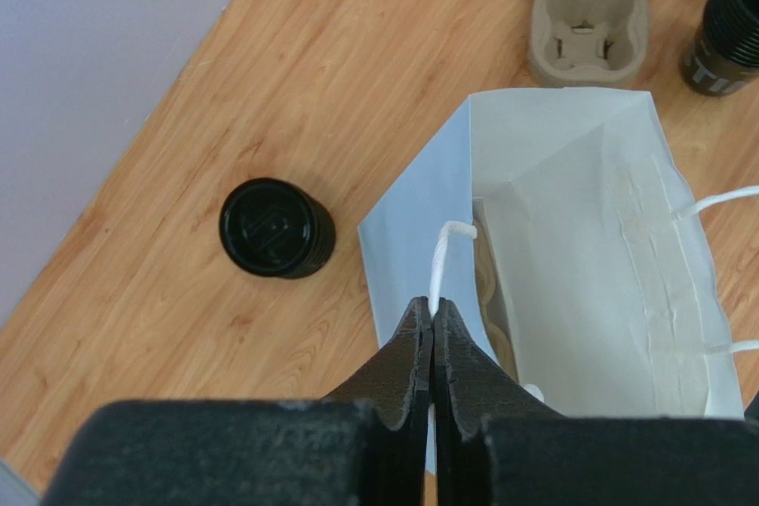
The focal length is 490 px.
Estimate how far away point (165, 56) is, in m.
0.547
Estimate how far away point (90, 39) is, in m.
0.466
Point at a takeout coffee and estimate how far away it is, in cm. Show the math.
Location: (275, 228)
Edges: (220, 218), (335, 241)
Span in the image = sqrt((335 - 220)^2 + (241 - 218)^2) = 117 px
Physical span ≈ 11.1 cm
Distance from the camera = focal length * physical span / span in the image = 490 * 11.1 / 117 = 46.5 cm
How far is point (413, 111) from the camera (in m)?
0.532
